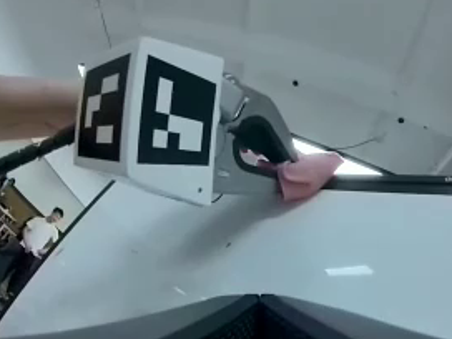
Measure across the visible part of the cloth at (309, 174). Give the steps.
Actual size: about 7.1 cm
Edge pixels: (279, 187), (344, 161)
Size in the image = sqrt((344 - 279)^2 + (187 - 161)^2) = 70 px
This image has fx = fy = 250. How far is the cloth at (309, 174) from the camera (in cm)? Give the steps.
Distance = focal length * actual size / size in the image = 250 * 7.1 / 70 = 25.4 cm
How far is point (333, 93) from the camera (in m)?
2.323
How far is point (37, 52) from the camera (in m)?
2.738
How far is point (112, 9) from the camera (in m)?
2.639
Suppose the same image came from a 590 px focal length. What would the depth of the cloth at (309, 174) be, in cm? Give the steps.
Distance = focal length * actual size / size in the image = 590 * 7.1 / 70 = 59.8 cm
